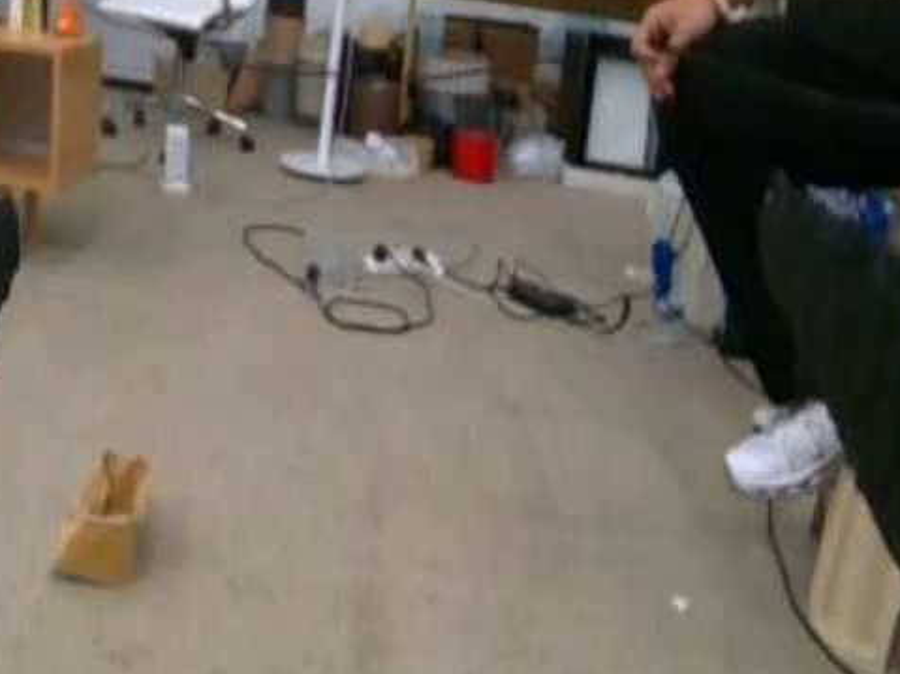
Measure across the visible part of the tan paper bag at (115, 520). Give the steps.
Actual span ≈ 8.5 cm
Edges: (74, 511), (143, 527)
Apparent span = √((143 − 74)² + (527 − 511)²) = 71 px
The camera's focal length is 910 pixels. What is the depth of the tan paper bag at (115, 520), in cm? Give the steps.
Depth = focal length × actual span / apparent span = 910 × 8.5 / 71 = 108.9 cm
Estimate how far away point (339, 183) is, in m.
3.313
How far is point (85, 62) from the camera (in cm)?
210.8
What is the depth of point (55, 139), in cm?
200.4
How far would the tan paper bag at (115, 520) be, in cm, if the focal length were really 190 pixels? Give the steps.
Depth = focal length × actual span / apparent span = 190 × 8.5 / 71 = 22.7 cm
